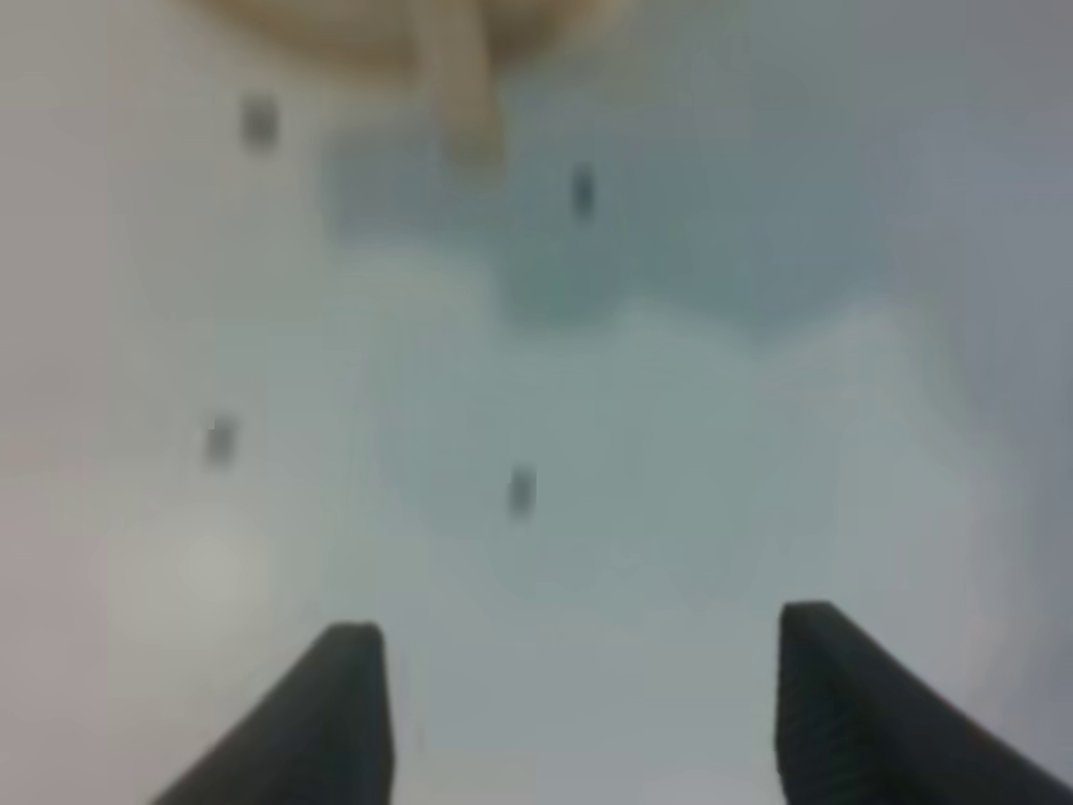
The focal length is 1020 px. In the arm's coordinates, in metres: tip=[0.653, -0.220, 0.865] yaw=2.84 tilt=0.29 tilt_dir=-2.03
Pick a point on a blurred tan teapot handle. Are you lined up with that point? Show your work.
Blurred tan teapot handle: at (456, 76)
Where the gripper would land: (509, 474)
Gap right in the picture ≈ -0.012 m
Gap up in the picture ≈ 0.087 m
Picture right, in the arm's axes = (cos(yaw), sin(yaw)) = (cos(2.84), sin(2.84)) = (-0.955, 0.297)
Picture up, in the arm's axes = (-sin(yaw), cos(yaw)) = (-0.297, -0.955)
Move = gap right · picture right + gap up · picture up = -0.012 · (-0.955, 0.297) + 0.087 · (-0.297, -0.955) = (-0.014, -0.087) m
New position = tip + move = (0.653, -0.220) + (-0.014, -0.087) = (0.639, -0.307) m
Distance to move = √((-0.014)² + (-0.087)²) = 0.088 m
Lined up (within 0.02 m)? 0.088 ≥ 0.02, so no
